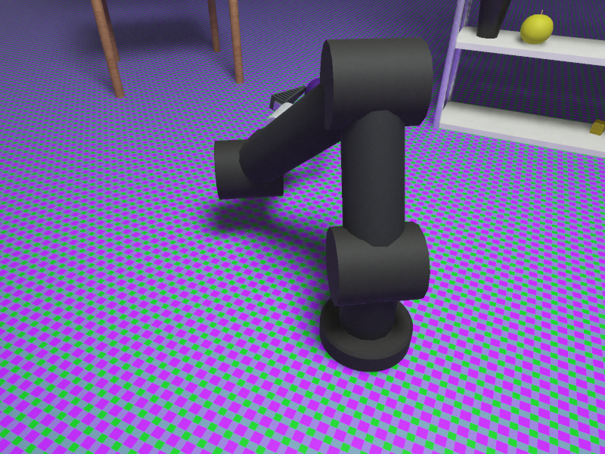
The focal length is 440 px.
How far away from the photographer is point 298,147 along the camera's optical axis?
588mm

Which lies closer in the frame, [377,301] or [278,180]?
[377,301]

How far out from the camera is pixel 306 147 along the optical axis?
1.916ft

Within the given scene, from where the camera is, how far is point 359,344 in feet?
1.896

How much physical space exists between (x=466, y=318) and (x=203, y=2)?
2476 mm

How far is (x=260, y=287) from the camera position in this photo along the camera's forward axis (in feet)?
2.330

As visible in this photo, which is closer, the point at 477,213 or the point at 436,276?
the point at 436,276

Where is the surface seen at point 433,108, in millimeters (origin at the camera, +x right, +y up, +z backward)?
(388, 350, -1299)

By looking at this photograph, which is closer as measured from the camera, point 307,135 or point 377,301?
point 377,301

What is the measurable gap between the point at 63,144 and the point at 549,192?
1.148m

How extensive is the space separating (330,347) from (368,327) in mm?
63

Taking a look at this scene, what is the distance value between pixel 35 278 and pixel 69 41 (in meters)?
1.521

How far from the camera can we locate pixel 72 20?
2.155 meters

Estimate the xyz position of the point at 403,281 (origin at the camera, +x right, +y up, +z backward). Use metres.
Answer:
(0.117, -0.063, -0.509)

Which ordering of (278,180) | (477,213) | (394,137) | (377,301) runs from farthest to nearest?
(477,213), (278,180), (377,301), (394,137)

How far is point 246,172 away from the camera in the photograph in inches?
27.01

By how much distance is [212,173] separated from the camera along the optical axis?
99.5 centimetres

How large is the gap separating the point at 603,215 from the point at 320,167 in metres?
0.585

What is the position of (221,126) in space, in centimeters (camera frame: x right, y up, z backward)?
(-22.1, 27.2, -119.3)

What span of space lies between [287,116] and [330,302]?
0.268m

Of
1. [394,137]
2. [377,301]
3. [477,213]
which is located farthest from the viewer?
[477,213]

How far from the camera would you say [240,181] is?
0.697m

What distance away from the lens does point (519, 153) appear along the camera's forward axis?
1.076 metres
